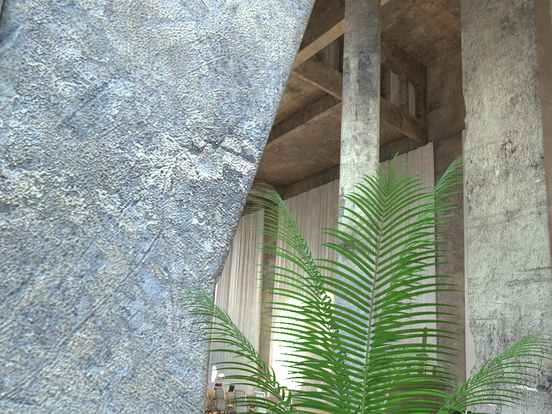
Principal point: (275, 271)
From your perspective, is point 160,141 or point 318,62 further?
point 318,62

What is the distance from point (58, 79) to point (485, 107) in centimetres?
366

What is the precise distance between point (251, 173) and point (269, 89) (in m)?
0.32

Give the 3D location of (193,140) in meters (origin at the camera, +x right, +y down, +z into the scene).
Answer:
(-0.24, -0.38, 1.38)

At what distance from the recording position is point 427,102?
15237 millimetres

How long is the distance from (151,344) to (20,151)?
0.55m

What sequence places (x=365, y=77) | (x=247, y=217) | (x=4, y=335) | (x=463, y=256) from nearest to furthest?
(x=4, y=335), (x=365, y=77), (x=463, y=256), (x=247, y=217)

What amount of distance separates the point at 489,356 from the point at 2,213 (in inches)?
134

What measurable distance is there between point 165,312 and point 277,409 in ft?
1.94

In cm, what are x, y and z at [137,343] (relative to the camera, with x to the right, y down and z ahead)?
(-35, 18, 120)

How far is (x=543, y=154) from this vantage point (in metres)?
3.47

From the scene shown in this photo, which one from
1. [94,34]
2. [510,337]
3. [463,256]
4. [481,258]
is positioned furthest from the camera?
[463,256]

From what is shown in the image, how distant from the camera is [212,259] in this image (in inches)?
54.0

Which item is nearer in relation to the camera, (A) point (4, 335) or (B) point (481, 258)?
(A) point (4, 335)

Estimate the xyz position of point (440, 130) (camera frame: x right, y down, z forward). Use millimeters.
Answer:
(5089, -4337, 14639)

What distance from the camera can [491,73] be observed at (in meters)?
3.92

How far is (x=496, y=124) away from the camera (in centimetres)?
380

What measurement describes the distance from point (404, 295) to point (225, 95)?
1029 millimetres

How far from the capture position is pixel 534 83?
3.61 meters

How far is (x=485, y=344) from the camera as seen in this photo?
3564 millimetres

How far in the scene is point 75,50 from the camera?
1.20 metres

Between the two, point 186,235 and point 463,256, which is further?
point 463,256

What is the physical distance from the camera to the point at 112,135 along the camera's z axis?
1234 millimetres
